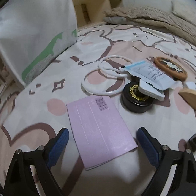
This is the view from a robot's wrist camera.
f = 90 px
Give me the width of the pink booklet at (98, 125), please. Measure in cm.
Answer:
6.8 centimetres.
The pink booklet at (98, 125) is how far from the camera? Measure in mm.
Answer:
117 millimetres.
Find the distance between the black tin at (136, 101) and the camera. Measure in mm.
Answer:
116 millimetres.
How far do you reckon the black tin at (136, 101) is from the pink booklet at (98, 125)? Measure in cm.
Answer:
5.8 centimetres.
